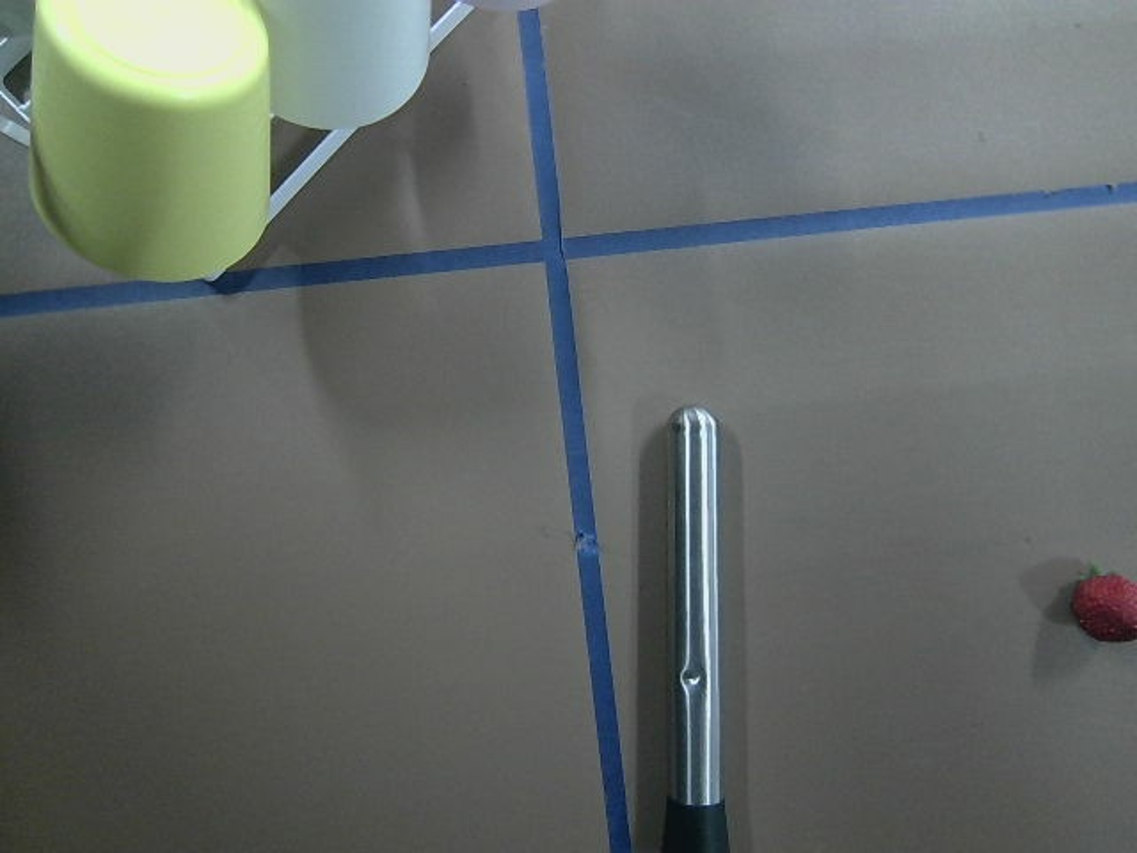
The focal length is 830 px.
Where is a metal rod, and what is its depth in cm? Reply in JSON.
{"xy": [697, 747], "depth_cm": 35.8}
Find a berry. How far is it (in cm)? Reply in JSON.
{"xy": [1104, 605], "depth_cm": 36.4}
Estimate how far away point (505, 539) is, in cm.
37.5
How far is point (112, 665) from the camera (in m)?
0.367
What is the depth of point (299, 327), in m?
0.370
